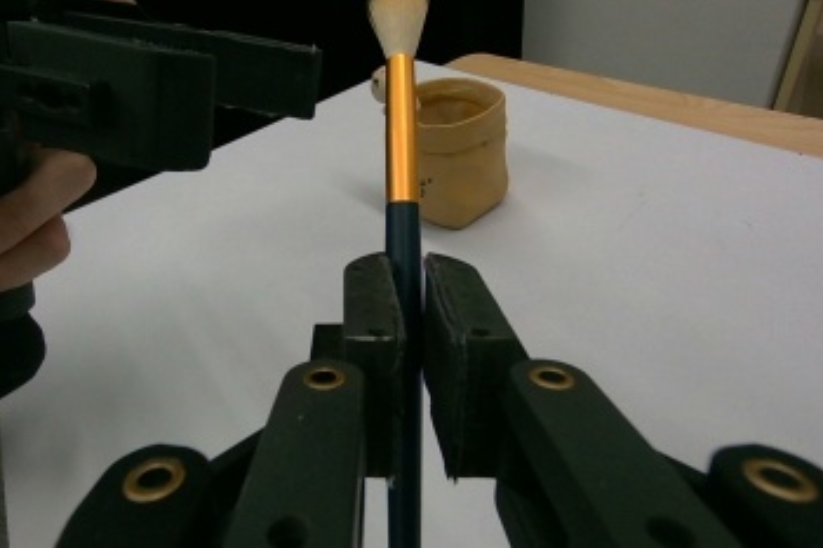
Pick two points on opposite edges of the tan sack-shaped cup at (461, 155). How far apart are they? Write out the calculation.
Physical size ≈ 10.2 cm
Endpoints: (459, 78), (464, 226)
Size in the image = √((464 − 459)² + (226 − 78)²) = 148 px
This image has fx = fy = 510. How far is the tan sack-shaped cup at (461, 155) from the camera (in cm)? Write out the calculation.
Depth = focal length × physical size ÷ size in the image = 510 × 10.2 ÷ 148 = 35.1 cm
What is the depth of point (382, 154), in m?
0.448
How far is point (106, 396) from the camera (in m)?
0.284
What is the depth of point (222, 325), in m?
0.312
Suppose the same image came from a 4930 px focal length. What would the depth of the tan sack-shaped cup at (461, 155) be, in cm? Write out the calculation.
Depth = focal length × physical size ÷ size in the image = 4930 × 10.2 ÷ 148 = 339.8 cm
